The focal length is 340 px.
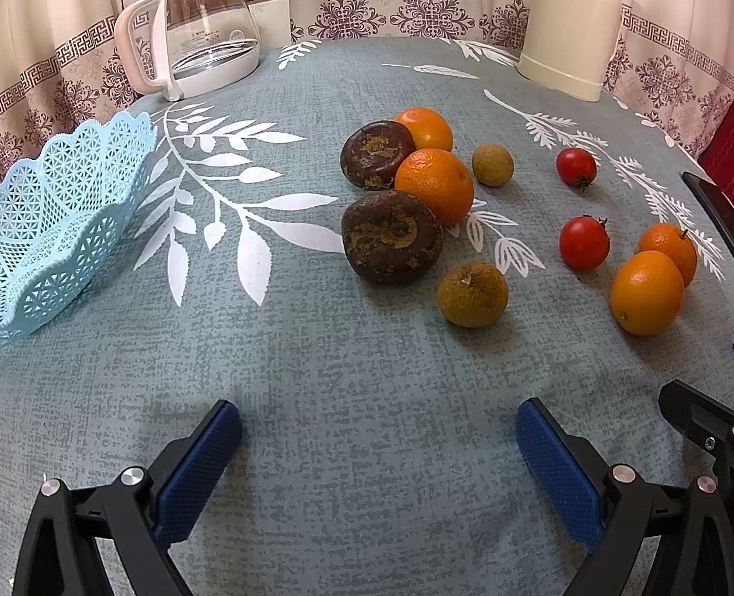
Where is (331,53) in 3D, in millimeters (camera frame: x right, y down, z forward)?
(-51, -339, 381)

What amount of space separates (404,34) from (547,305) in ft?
1.943

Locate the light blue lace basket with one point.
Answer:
(42, 229)

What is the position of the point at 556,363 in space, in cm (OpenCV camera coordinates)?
(7.5, 2.6, 11.9)

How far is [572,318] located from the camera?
0.434 ft

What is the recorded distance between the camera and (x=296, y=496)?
0.309 ft

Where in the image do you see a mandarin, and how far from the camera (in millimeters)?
(434, 185), 146 millimeters

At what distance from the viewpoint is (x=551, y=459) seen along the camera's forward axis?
0.077m

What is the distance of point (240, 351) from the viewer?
0.415 ft

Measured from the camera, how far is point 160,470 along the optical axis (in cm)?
6.7

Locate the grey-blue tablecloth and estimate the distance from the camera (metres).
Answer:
(324,388), 0.117 metres

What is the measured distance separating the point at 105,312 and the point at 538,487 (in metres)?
0.208

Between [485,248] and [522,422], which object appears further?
[485,248]

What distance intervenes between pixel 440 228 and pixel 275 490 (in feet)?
0.391

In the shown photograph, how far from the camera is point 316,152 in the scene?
0.216 metres

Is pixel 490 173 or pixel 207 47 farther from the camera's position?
pixel 207 47

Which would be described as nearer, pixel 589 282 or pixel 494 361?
pixel 494 361

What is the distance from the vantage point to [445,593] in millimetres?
73

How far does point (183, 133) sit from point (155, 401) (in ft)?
0.833

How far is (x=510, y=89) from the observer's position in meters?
0.291
